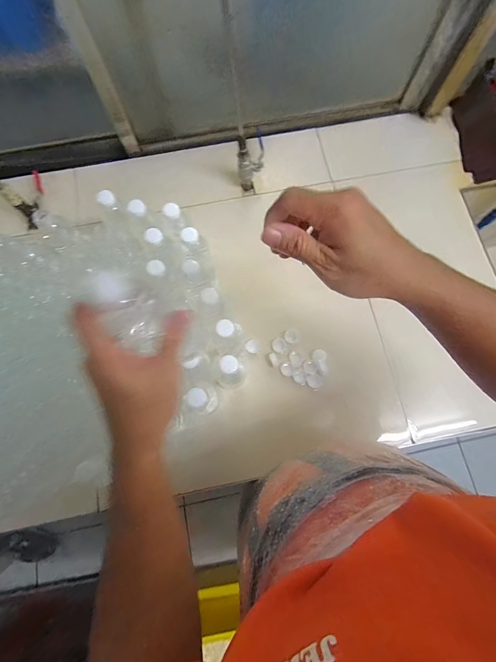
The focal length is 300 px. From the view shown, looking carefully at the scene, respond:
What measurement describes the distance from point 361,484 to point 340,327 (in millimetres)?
407

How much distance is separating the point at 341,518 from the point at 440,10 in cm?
92.5

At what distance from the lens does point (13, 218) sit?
715mm

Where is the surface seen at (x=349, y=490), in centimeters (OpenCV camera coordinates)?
(10.3, 16.2, 30.8)

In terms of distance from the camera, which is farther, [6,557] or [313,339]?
[6,557]

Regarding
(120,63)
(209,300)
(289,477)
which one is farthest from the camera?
(120,63)

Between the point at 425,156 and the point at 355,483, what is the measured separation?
0.931m

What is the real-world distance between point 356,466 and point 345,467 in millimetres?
12

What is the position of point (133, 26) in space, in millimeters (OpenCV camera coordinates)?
(-201, -535, 533)

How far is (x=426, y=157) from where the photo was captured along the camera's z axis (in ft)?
2.801

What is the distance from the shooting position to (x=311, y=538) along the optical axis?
0.922ft

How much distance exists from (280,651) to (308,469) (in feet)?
0.557

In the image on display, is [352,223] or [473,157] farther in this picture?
[473,157]

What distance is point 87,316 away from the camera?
237 millimetres

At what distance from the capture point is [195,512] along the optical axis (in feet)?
4.306

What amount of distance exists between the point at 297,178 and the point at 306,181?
3.4 centimetres

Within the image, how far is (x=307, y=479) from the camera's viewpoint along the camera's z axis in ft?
1.136

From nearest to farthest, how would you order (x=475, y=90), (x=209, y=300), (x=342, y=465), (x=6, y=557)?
(x=342, y=465), (x=209, y=300), (x=475, y=90), (x=6, y=557)

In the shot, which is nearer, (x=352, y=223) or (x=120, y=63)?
(x=352, y=223)

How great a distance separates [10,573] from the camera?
1.164 metres

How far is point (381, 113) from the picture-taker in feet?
2.785

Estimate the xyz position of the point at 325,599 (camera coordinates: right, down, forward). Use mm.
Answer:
(59, 203, 229)

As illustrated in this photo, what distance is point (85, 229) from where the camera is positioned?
0.509 m
